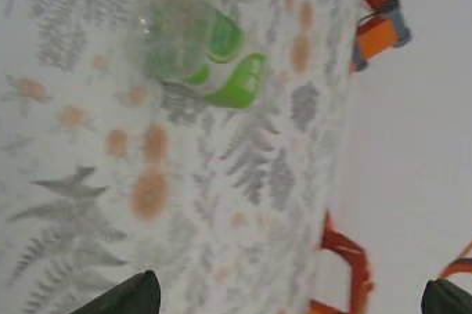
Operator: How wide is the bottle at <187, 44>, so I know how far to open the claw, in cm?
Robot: About 5.6 cm.
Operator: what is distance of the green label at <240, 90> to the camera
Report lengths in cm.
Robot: About 42.0 cm.
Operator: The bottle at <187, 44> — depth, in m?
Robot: About 0.377 m.
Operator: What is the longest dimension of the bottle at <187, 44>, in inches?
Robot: About 4.2 in.
